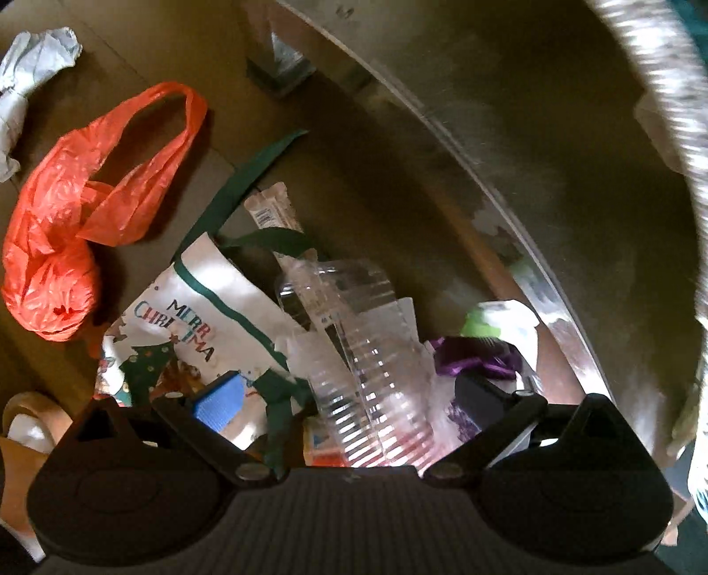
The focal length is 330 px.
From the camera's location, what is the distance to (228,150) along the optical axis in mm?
194

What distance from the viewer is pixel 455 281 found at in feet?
0.770

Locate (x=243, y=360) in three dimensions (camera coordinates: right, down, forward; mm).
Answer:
(-69, 42, 204)

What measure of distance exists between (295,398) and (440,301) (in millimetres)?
123

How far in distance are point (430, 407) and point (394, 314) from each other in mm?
72

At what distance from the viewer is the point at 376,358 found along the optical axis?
0.213 meters

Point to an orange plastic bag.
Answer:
(89, 208)

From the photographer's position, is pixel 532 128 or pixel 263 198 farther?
pixel 263 198

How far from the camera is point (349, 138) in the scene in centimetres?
20.5

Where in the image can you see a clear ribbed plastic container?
(367, 354)

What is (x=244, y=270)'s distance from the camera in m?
0.204

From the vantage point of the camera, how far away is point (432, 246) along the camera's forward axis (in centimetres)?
22.8

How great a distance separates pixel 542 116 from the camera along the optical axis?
0.360 feet

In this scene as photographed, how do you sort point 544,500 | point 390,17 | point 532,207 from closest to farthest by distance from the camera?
point 544,500
point 390,17
point 532,207

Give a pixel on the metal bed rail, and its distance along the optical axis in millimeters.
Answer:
(522, 247), 125 millimeters

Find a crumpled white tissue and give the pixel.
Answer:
(31,75)

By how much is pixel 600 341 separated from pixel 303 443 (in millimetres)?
205

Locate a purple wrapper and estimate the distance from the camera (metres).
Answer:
[478, 358], 0.158 metres

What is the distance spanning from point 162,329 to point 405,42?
207 mm

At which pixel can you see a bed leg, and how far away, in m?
(283, 66), 0.158 m

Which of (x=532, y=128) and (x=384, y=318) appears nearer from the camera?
(x=532, y=128)

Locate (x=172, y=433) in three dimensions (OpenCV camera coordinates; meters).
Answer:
(-0.046, 0.036, 0.071)

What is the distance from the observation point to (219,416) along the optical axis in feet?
0.350
